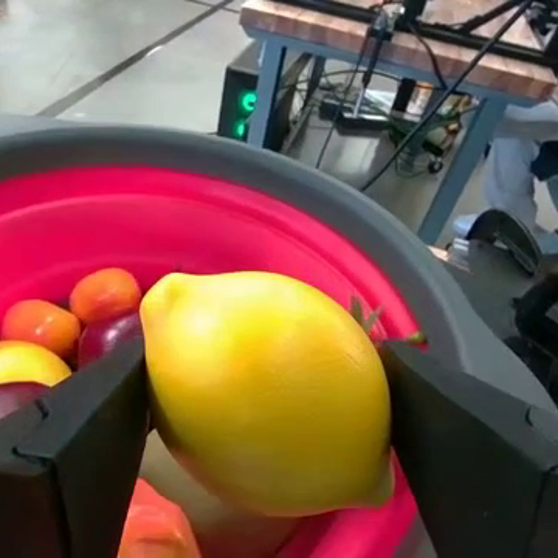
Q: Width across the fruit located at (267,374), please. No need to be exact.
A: It measures about 43 millimeters.
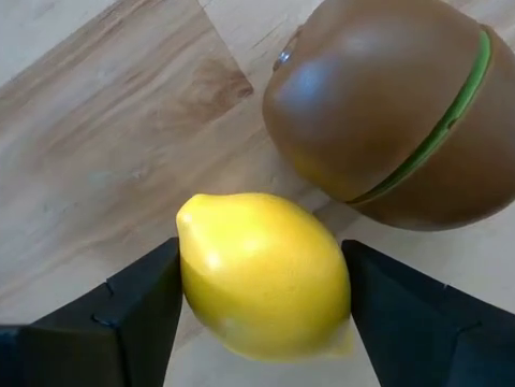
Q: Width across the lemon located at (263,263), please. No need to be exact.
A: It measures about 42 millimeters.
